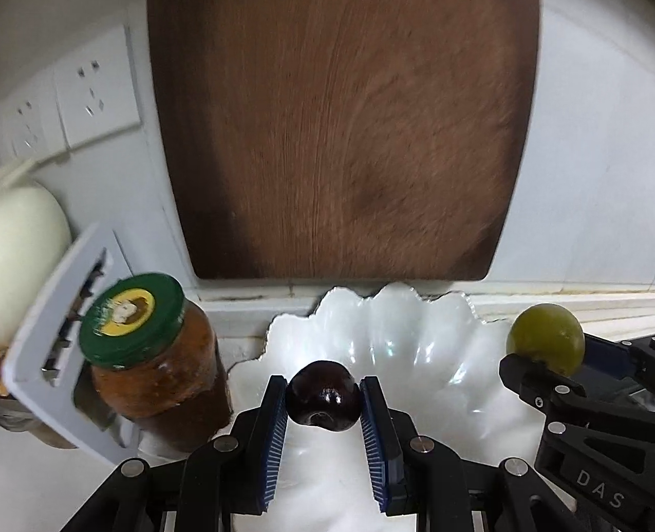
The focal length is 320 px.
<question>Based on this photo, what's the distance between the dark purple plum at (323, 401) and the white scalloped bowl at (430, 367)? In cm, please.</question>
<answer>22.2 cm</answer>
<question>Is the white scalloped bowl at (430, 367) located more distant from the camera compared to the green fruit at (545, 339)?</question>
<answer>yes</answer>
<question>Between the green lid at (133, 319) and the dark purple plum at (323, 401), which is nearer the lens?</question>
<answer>the dark purple plum</answer>
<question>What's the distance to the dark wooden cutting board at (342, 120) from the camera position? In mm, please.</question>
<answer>194 mm</answer>
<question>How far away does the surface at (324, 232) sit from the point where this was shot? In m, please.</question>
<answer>0.246 m</answer>
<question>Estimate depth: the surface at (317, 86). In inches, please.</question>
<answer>7.1 in</answer>
